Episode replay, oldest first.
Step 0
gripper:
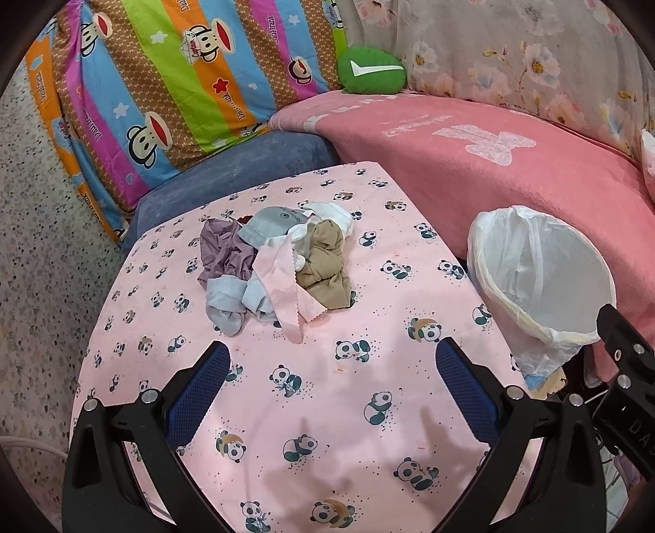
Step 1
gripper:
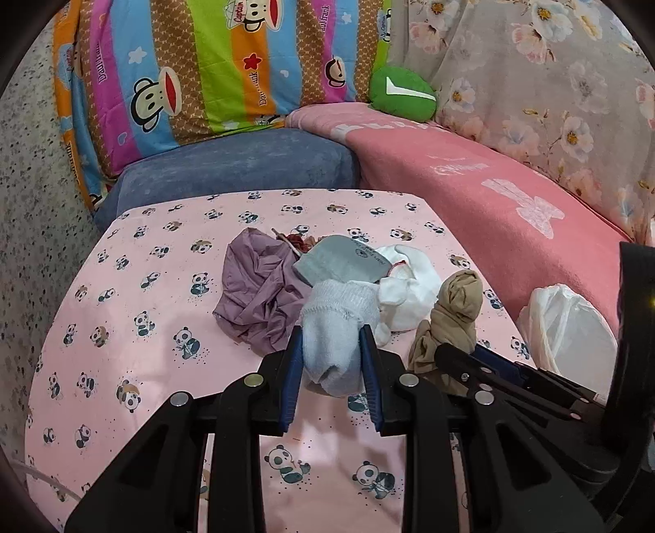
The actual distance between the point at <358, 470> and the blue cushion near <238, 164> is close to 26.2 inches.
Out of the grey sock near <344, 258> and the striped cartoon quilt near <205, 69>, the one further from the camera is the striped cartoon quilt.
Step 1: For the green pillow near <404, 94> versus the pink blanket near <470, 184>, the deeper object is the green pillow.
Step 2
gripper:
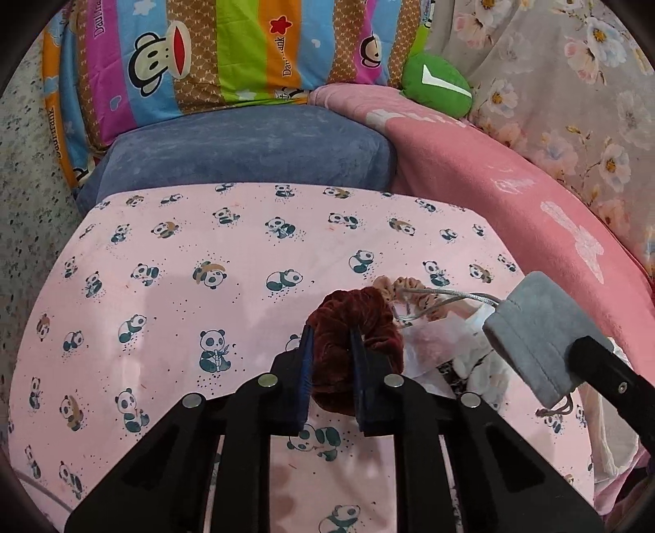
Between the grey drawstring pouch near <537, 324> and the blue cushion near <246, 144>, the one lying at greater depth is the blue cushion.
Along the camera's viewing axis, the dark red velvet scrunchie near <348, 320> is 4.9 inches out.
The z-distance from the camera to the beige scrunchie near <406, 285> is 8.7 inches.
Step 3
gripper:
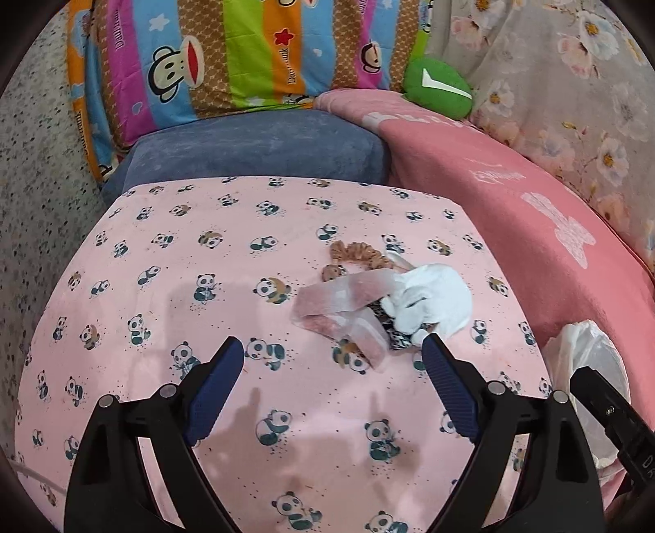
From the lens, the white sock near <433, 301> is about 8.7 inches away.
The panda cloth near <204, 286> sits 9.3 inches from the camera.
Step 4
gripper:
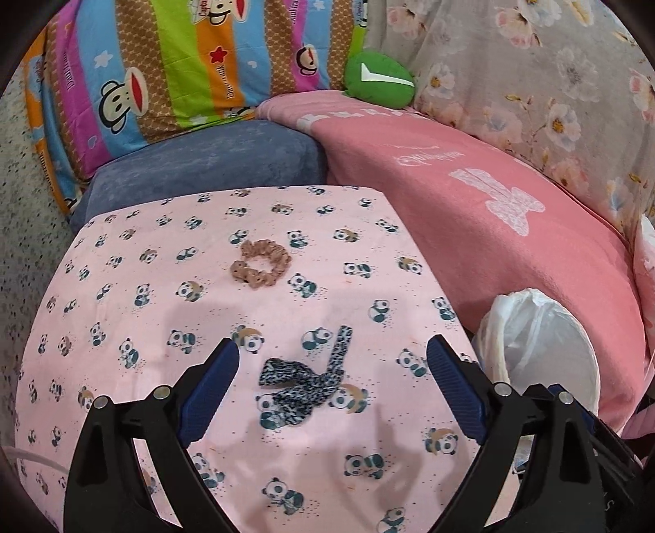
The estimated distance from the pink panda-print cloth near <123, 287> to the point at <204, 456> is 9.7 inches.
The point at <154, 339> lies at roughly 8.6 inches from the camera.
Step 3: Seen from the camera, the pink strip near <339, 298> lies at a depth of 9.0 inches.
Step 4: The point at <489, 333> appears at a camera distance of 10.1 inches.
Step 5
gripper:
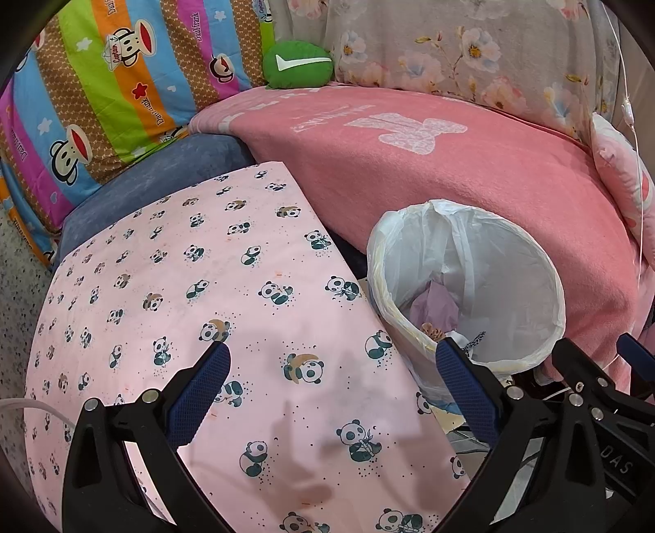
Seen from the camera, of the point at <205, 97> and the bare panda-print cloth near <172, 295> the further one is the point at <205, 97>.
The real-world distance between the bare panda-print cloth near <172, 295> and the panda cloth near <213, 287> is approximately 2.4 inches.
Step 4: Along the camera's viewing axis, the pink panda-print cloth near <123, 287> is 10.1 inches out.
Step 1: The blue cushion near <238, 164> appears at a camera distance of 23.0 inches.
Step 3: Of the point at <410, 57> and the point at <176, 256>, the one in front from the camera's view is the point at <176, 256>.
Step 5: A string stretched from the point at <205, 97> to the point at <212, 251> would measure 37.4 inches.
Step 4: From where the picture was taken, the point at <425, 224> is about 19.0 inches away.
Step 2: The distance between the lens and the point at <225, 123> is 20.8 inches.
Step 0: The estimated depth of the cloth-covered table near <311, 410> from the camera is 8.1 inches.
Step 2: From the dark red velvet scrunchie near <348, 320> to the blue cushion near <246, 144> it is 17.8 inches.
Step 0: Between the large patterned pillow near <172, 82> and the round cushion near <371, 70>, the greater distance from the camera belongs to the round cushion.
